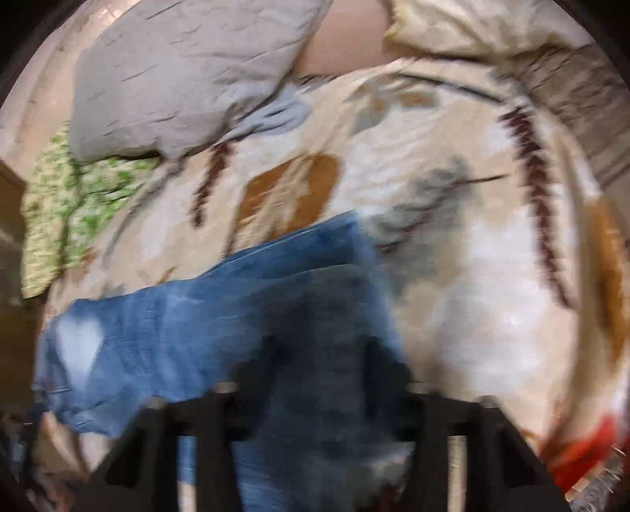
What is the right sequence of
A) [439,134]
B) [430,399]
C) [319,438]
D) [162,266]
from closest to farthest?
[430,399] < [319,438] < [439,134] < [162,266]

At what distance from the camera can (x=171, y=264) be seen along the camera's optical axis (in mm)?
222

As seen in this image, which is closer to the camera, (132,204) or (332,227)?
(332,227)

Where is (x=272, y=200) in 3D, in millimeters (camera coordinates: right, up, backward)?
(-40, 66, -198)

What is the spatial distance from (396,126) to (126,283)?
0.365m

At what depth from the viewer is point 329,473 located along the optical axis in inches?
3.70

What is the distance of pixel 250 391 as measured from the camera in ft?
0.248

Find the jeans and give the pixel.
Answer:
[221, 322]

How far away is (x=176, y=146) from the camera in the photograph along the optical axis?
243mm

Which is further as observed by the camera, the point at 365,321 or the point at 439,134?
the point at 439,134

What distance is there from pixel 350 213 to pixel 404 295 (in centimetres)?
6.7

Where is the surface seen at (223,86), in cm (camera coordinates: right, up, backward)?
(-11.4, 22.7, -20.4)

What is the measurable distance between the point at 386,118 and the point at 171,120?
25.6 centimetres

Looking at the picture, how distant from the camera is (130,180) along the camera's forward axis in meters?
0.315

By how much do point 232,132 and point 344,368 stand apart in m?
0.291

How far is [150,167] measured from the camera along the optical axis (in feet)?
1.043

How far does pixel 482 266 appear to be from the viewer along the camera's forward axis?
4.53 inches

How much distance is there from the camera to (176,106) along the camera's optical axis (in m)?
0.200
